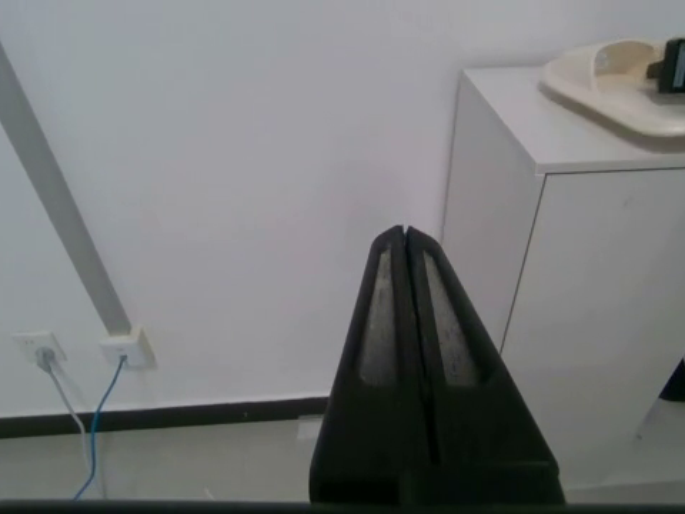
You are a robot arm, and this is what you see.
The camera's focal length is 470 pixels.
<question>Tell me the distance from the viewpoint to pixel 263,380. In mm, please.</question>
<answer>The depth of pixel 263,380 is 1057 mm.</answer>
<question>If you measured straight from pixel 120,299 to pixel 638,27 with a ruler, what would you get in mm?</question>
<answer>The distance of pixel 120,299 from pixel 638,27 is about 987 mm.</answer>
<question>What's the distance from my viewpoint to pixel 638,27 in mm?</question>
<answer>The distance from the camera to pixel 638,27 comes out to 673 mm.</answer>
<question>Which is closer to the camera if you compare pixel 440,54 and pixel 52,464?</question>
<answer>Pixel 440,54 and pixel 52,464 differ in depth, and the closer of them is pixel 440,54.</answer>
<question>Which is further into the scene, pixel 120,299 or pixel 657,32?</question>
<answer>Comparing pixel 657,32 and pixel 120,299, the more distant object is pixel 120,299.</answer>
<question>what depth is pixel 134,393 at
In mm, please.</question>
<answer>Seen from the camera, pixel 134,393 lies at a depth of 1058 mm.</answer>
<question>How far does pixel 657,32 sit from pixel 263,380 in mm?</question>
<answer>Measured in 3D, the distance from pixel 263,380 to pixel 657,32 is 978 mm.</answer>
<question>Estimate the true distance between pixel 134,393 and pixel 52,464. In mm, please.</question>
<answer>A straight line from pixel 134,393 to pixel 52,464 would be 248 mm long.</answer>
